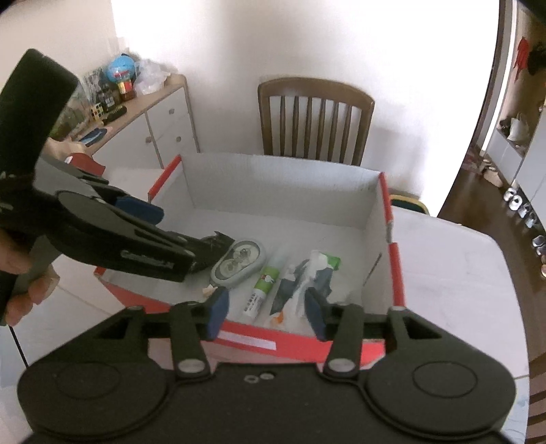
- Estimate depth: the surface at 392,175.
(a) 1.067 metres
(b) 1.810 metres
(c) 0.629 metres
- a
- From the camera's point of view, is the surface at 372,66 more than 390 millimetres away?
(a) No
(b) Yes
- b
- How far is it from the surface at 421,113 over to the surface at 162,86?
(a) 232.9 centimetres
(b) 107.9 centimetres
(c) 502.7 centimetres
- b
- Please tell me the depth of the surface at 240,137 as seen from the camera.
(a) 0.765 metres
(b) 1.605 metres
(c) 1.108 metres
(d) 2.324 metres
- c
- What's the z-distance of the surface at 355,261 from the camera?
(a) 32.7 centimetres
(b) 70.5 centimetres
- a
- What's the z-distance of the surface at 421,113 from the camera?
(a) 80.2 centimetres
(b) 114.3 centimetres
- a
